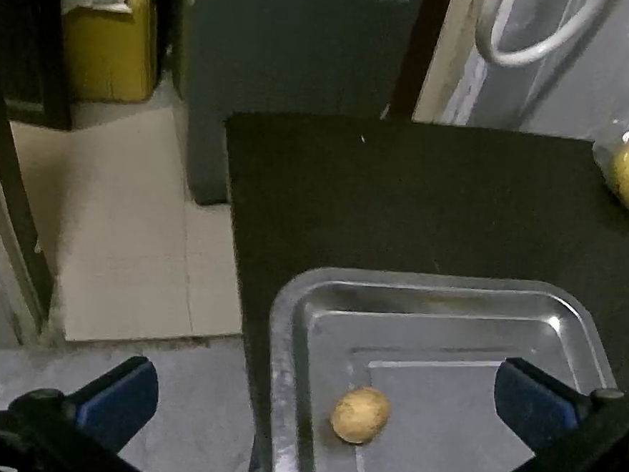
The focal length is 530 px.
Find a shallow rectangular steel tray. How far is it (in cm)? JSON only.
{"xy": [437, 293], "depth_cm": 31.0}
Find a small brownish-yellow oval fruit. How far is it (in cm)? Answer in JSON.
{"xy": [360, 415], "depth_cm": 23.6}
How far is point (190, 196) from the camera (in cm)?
136.8
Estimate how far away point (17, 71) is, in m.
1.308
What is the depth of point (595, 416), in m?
0.085
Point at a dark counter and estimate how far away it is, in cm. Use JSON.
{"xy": [465, 197], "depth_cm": 39.6}
